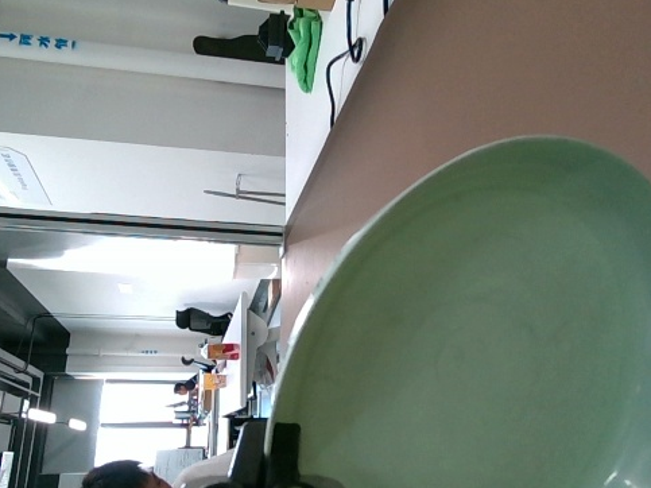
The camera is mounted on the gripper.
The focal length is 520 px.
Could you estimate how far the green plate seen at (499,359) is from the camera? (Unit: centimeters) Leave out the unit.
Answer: 17.2
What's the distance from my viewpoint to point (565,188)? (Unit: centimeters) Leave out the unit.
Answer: 15.7
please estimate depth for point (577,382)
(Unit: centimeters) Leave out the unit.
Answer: 18.0
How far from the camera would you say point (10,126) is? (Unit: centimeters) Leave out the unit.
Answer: 230.4
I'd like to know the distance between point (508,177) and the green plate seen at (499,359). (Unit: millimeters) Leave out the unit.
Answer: 60
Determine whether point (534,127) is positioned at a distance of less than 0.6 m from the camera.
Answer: Yes.
